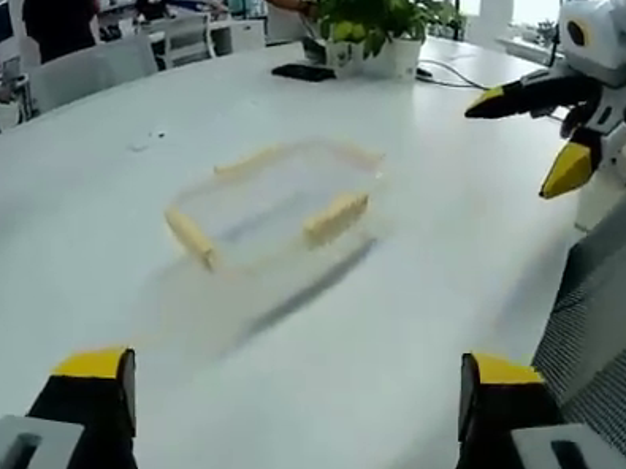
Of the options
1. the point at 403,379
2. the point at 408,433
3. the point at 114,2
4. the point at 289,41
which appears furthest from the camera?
the point at 114,2

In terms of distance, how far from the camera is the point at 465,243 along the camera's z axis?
0.310 meters

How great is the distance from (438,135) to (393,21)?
1.264ft

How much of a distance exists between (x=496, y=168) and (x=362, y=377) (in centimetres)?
36.7

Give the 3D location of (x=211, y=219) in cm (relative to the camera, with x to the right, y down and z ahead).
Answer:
(-10.5, -1.5, 33.8)

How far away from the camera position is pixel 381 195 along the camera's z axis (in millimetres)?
372

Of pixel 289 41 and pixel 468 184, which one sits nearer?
pixel 468 184

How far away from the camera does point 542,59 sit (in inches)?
94.81

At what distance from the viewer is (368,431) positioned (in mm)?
181

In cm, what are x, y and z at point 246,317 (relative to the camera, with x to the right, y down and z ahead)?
(-5.0, 6.4, 24.7)

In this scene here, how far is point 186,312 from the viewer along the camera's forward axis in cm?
24.7

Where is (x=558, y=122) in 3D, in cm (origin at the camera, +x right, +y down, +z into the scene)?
(58.8, -24.5, 60.6)

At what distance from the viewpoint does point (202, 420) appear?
0.599 feet

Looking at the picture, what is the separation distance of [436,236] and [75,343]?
1.120 feet

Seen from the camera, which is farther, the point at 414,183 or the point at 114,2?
the point at 114,2

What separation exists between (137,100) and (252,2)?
4194 millimetres

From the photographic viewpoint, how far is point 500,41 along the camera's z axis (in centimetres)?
271.0

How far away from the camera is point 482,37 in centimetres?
405.0

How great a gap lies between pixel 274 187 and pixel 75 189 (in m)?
0.294

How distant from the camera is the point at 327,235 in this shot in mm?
236

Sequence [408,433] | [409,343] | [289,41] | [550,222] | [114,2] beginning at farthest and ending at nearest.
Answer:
[114,2] → [289,41] → [550,222] → [409,343] → [408,433]

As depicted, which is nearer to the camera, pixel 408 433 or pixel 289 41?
pixel 408 433

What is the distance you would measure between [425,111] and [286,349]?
0.534 meters
